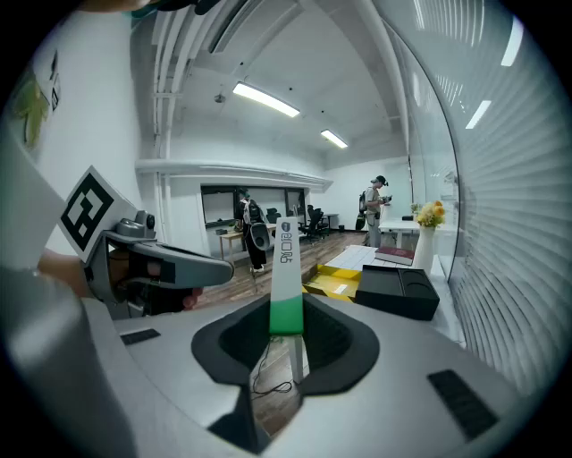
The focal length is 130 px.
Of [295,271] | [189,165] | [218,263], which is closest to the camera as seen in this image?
[295,271]

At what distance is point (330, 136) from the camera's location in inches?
115.88

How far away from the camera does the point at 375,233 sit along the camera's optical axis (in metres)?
2.198

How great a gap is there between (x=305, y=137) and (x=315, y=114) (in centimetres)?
106.7

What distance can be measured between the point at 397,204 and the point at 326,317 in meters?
4.771

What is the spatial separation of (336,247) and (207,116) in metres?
4.325

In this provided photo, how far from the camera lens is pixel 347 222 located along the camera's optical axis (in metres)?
4.696

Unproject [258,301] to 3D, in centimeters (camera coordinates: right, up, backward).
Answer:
(-2.0, -5.1, -8.7)

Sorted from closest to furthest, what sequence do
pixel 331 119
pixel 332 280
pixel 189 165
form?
pixel 332 280 < pixel 189 165 < pixel 331 119

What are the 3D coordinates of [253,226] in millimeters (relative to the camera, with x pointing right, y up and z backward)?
(-546, 31, -2105)

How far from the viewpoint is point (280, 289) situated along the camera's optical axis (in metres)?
0.099

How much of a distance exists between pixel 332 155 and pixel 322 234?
3.171 metres

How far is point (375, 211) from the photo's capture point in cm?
212.7

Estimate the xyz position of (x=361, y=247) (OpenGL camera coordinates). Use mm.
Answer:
(566, -143, -960)

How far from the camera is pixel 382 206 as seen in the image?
3743mm

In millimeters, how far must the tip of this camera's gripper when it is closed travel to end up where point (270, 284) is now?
2060

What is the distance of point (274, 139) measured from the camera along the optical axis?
11.286 feet

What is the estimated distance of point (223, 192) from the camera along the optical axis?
3062mm

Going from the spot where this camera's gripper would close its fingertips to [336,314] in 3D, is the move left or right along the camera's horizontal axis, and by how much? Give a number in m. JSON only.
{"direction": "right", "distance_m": 0.035}

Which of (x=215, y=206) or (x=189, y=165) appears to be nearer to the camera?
(x=189, y=165)

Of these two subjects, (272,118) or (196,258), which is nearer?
(196,258)

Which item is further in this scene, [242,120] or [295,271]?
[242,120]

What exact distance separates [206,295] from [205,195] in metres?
2.158

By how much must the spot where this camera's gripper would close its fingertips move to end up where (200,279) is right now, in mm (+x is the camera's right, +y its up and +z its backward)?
(-78, 3, -8)

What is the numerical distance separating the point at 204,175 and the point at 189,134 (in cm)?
91.0

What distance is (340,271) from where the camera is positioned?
1.931ft

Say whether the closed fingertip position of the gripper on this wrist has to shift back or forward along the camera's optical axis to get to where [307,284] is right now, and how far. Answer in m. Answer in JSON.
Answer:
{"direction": "forward", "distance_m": 0.466}
